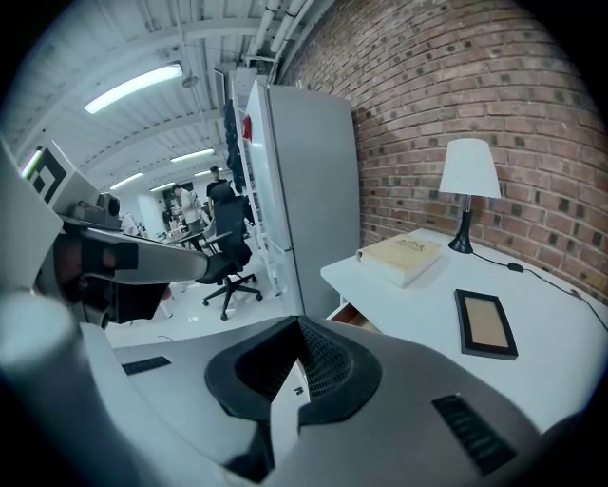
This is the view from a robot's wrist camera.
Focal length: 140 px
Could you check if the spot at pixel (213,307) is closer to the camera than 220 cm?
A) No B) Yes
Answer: B)
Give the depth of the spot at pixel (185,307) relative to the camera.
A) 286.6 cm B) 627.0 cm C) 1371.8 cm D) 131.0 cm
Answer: D)
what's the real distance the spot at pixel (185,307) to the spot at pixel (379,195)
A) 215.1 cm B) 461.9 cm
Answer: A)
